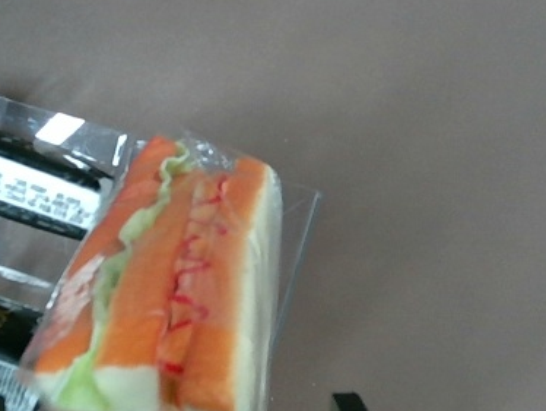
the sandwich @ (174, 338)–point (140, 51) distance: 11 inches.
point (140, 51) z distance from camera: 14 inches.
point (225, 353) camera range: 4 inches.
